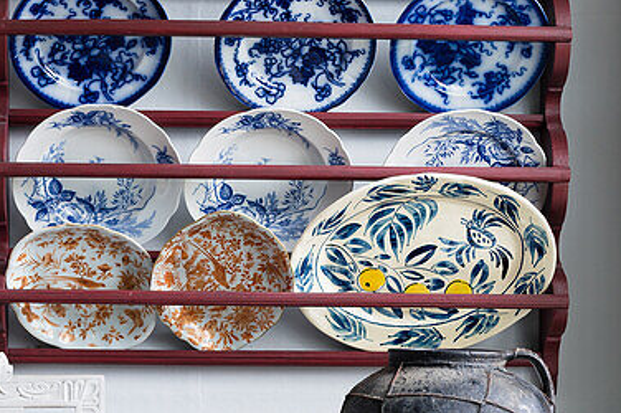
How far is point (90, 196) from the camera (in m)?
2.777
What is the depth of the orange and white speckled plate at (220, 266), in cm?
277.7
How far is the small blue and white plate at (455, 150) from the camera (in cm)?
280.7
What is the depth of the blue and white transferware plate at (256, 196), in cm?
278.9
